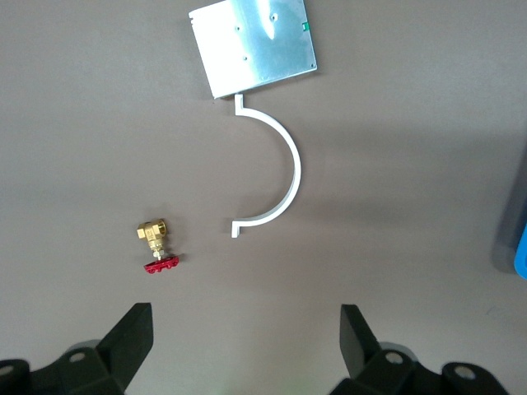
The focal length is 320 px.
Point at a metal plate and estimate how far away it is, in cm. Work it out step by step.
Position in the image: (255, 43)
Endpoints: (201, 55), (308, 23)
Size in the image = √((308 - 201)² + (55 - 23)²) = 112 px
True size ≈ 13.0 cm
Distance from the camera = focal length · true size / size in the image = 320 · 13.0 / 112 = 37.1 cm
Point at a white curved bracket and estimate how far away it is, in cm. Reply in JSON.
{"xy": [273, 213], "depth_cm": 44.8}
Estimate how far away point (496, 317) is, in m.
0.517
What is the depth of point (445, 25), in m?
0.393
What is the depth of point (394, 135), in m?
0.435
